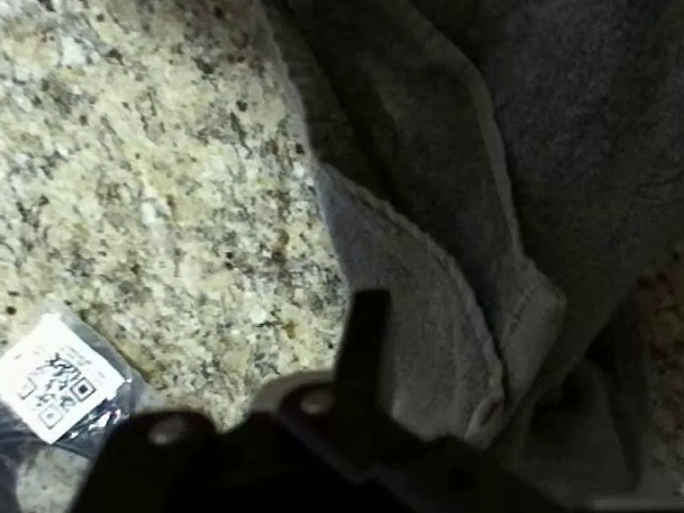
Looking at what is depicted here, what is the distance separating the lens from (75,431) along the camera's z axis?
467 mm

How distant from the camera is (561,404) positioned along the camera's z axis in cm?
35.5

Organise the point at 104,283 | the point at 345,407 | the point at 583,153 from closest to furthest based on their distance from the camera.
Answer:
the point at 345,407, the point at 583,153, the point at 104,283

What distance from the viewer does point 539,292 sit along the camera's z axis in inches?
11.24

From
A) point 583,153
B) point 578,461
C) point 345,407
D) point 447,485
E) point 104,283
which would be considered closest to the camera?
point 447,485

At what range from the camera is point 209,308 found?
1.505 feet

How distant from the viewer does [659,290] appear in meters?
0.402

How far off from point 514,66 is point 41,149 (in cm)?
24.6

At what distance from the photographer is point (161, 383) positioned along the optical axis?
48.0 cm

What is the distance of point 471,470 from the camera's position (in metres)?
0.093

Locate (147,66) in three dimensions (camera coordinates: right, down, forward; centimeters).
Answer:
(-9.2, -9.2, 42.3)

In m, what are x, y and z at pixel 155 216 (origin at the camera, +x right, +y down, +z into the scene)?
(-0.093, -0.021, 0.448)

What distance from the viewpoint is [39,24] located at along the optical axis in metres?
0.427

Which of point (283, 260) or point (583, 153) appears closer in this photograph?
point (583, 153)

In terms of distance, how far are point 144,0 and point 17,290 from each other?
0.568ft

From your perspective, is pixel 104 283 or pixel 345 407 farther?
pixel 104 283

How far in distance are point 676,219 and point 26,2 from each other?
31.9 centimetres

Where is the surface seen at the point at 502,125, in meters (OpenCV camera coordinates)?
(0.066, -0.054, 0.339)

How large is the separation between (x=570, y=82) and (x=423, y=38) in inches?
3.08

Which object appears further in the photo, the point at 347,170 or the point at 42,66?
the point at 42,66

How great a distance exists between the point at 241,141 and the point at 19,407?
0.184m

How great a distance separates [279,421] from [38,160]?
372 millimetres

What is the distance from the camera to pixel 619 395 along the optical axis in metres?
0.382
